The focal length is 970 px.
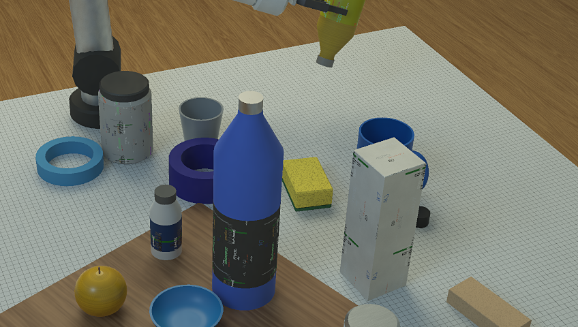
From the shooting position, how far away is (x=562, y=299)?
1.37 meters

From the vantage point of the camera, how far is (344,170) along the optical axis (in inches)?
63.00

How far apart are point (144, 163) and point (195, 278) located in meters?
0.30

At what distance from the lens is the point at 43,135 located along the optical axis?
1.64 m

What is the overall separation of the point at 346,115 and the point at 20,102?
22.81 inches

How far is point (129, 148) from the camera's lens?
1.56 meters

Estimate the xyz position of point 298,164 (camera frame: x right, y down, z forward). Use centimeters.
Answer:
(1.6, 0.2, 154.3)

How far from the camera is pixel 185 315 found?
1295 mm

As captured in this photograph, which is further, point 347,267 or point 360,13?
point 360,13

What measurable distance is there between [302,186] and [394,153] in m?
0.26

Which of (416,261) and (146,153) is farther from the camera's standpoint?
(146,153)

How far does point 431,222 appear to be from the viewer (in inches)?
59.03

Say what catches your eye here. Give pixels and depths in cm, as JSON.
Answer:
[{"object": "bottle", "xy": [337, 29], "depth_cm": 162.6}, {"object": "sponge", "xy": [307, 184], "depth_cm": 150.1}, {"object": "box", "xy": [381, 217], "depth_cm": 126.2}]

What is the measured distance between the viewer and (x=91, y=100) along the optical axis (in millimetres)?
1652

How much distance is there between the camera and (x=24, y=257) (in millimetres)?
1380

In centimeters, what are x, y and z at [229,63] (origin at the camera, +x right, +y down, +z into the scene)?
(-11.5, -19.4, 187.5)

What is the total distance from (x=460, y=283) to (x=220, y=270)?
1.101 ft
